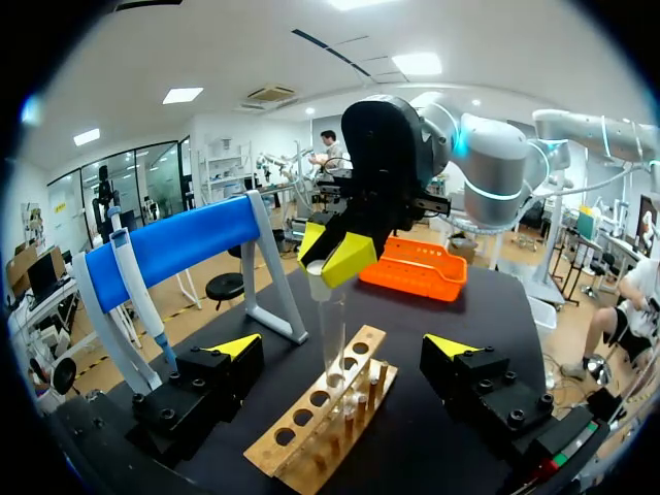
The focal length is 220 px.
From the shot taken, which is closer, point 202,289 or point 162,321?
point 162,321

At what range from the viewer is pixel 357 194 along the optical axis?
0.651 ft

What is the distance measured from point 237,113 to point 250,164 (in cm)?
134.8

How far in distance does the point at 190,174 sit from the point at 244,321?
561.9cm

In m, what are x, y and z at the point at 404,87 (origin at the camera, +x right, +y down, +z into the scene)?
(1.090, -2.892, 2.754)

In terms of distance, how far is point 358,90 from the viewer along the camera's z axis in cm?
311.3

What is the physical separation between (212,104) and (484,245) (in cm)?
522.2

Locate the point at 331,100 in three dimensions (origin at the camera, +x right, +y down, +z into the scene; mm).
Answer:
(-188, -3370, 3808)

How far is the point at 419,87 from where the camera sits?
8.705 feet

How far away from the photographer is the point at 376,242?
159mm

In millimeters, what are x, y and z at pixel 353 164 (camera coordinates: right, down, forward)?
(12, -90, 197)

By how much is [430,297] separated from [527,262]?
302.4 centimetres

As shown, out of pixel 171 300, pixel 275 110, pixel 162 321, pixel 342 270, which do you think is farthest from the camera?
pixel 275 110

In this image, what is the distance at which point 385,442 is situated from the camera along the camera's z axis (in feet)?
0.672

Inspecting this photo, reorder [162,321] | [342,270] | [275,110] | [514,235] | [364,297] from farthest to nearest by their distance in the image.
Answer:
[275,110] > [514,235] > [162,321] > [364,297] > [342,270]

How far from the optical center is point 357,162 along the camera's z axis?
192mm

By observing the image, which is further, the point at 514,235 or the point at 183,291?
the point at 514,235

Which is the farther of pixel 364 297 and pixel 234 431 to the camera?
pixel 364 297

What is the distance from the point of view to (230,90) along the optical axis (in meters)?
2.508

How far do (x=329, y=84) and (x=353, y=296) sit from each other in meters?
3.991

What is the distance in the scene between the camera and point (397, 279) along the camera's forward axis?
1.732 feet

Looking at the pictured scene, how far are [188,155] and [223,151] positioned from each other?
126.3 centimetres

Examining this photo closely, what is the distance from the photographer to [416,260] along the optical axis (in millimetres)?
621
